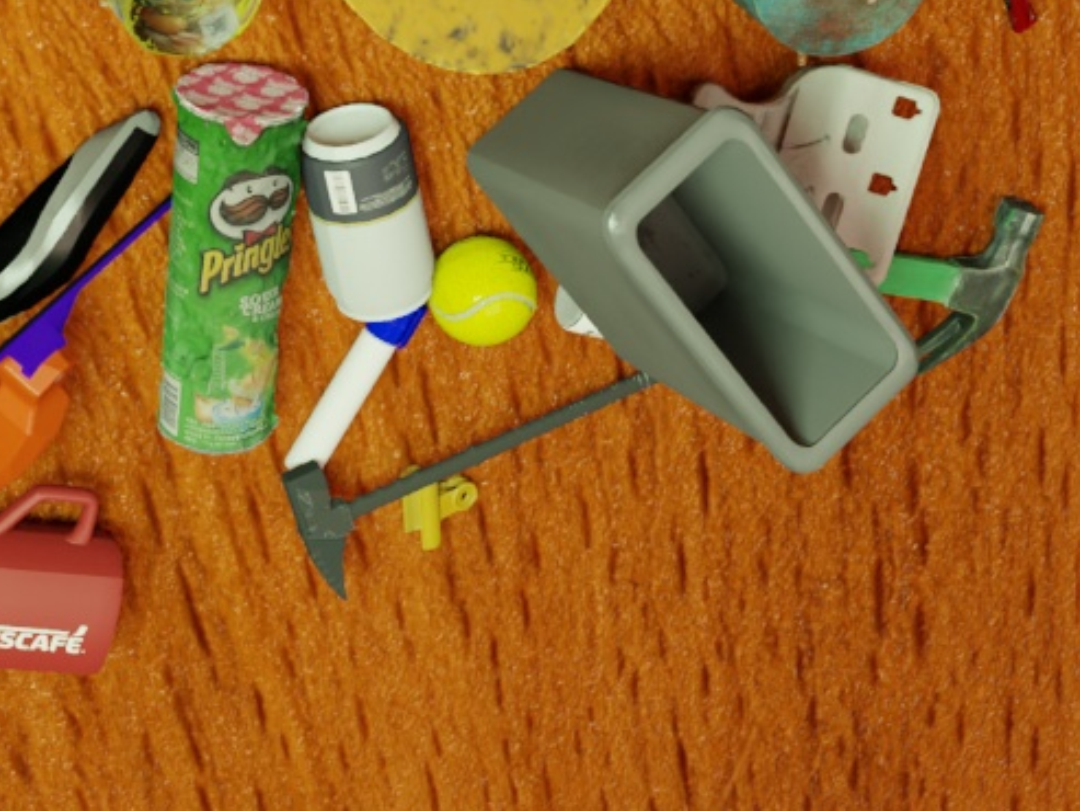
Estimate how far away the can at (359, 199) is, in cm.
115.3
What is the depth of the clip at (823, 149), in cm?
122.3
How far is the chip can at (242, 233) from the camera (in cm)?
112.8
